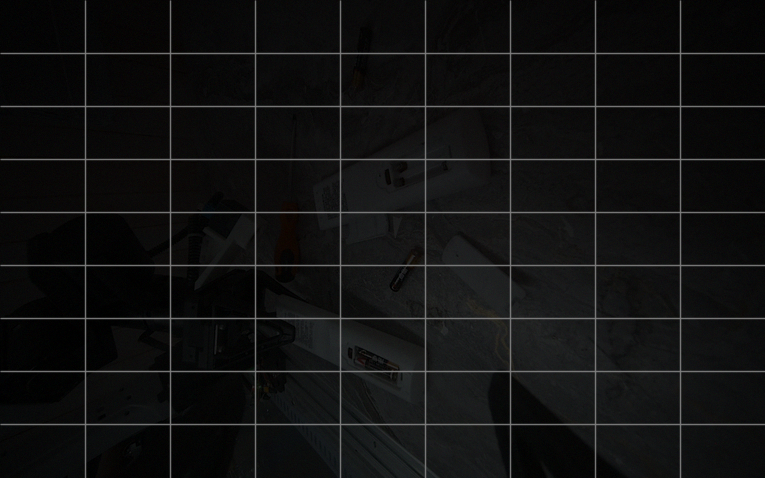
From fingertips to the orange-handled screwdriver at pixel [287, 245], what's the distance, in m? around 0.270m
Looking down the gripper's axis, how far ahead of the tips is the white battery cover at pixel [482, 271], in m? around 0.096m
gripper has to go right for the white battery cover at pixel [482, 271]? yes
